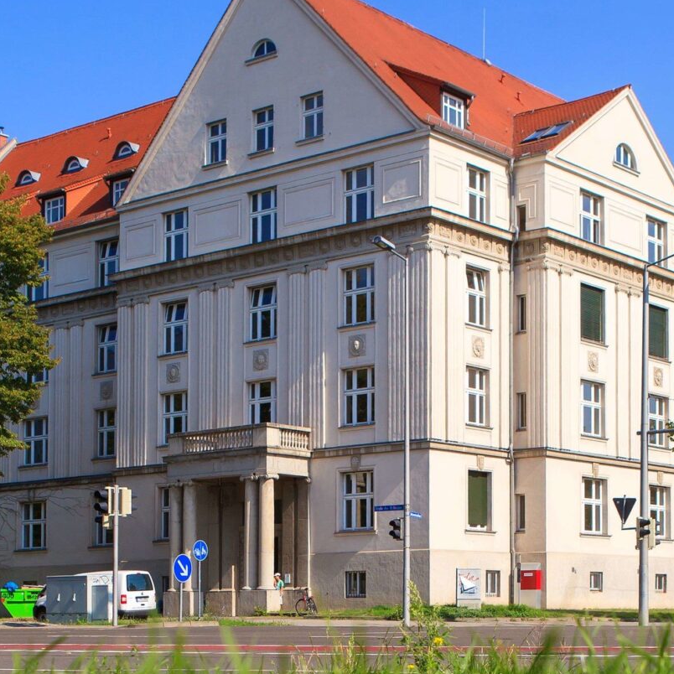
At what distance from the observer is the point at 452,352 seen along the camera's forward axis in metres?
48.0

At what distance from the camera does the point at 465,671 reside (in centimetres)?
682

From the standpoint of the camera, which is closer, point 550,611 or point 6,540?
point 550,611

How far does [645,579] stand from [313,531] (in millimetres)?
14048

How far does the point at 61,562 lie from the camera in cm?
5856

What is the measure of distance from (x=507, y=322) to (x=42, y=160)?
2776 cm

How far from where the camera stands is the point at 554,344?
1967 inches

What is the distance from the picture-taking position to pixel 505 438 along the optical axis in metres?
49.7

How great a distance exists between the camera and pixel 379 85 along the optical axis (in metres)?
49.3

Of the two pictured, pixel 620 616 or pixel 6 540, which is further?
pixel 6 540

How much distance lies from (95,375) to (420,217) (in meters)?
17.3

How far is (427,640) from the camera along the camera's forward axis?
32.6ft

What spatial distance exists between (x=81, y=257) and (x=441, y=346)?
19.2 m

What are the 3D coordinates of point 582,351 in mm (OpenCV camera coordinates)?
(8265, 495, 51321)

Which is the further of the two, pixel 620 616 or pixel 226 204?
pixel 226 204

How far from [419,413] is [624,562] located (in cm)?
983

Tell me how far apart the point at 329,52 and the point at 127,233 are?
11031mm

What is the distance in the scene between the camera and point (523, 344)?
5025 cm

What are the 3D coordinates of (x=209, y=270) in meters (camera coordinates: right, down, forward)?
(-4.50, -2.35, 53.55)

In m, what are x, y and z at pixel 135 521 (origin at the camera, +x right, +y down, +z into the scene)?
(-7.26, 6.63, 54.71)

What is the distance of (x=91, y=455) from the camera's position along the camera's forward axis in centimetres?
5884
